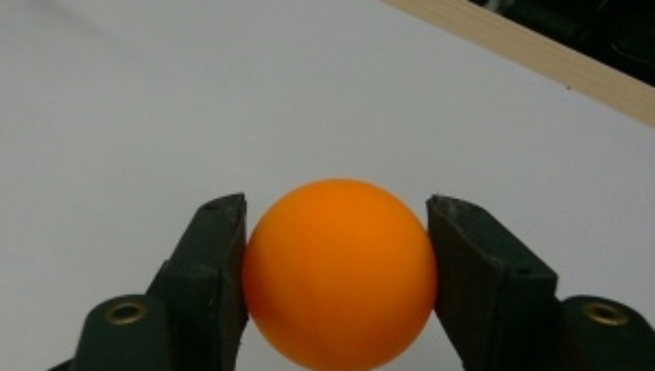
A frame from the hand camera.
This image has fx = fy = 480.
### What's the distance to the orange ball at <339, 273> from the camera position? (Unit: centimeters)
8.0 centimeters

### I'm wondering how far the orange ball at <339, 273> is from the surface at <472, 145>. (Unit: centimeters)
21.2 centimeters

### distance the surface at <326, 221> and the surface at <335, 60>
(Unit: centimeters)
23.6 centimeters

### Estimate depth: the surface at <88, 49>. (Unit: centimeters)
27.4 centimeters

